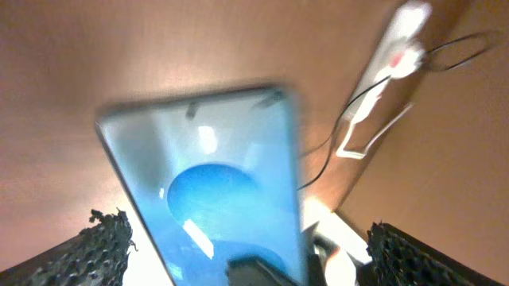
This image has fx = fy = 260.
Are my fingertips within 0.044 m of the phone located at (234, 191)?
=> Yep
